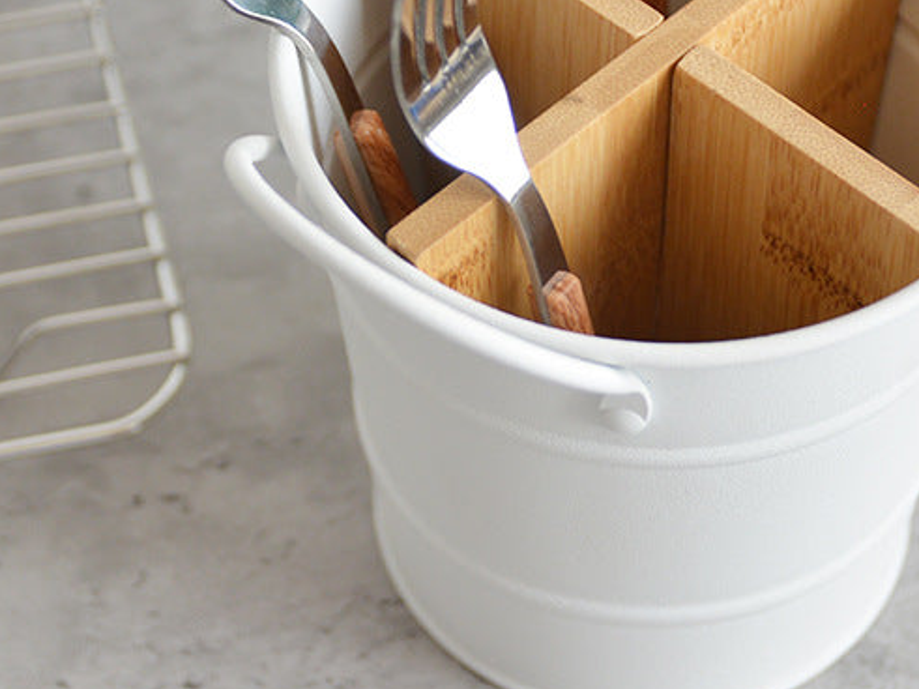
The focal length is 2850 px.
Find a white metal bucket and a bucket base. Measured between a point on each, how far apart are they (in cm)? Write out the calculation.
White metal bucket: pixel (684, 440), depth ≈ 52.9 cm
Bucket base: pixel (637, 639), depth ≈ 59.8 cm
Difference in the image plane ≈ 5.0 cm
Depth difference = 59.8 − 52.9 = 6.9 cm
Straight-line distance = √(difference in the image plane² + depth difference²) = √(5.0² + 6.9²) = 8.5 cm
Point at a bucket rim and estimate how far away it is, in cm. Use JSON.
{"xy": [672, 352], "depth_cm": 50.4}
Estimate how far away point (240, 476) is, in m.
0.672
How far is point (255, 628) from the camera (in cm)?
64.5
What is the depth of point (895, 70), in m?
0.620
